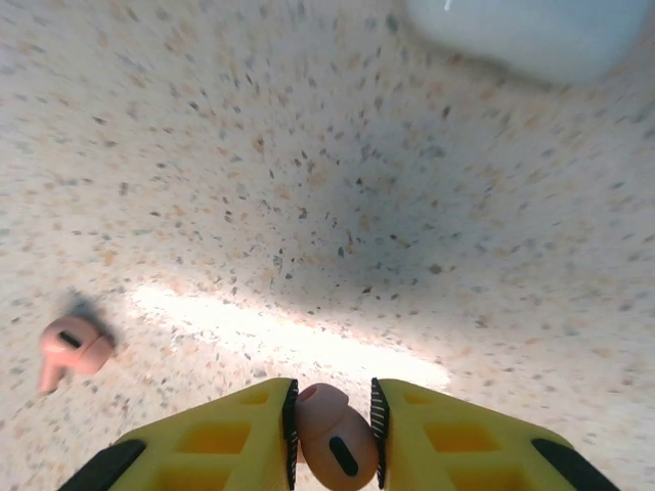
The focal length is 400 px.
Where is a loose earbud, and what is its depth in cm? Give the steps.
Pixel: (70, 351)
Edge pixels: (57, 320), (79, 373)
Span in pixels = sqrt((79 - 57)**2 + (373 - 320)**2) = 57 px
True span ~ 1.9 cm
Depth = focal length * true span / span in pixels = 400 * 1.9 / 57 = 13.3 cm
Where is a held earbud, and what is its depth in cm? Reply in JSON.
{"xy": [330, 439], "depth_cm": 8.0}
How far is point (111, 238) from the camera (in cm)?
13.3
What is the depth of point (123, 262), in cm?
13.4
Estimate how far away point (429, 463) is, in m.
0.056
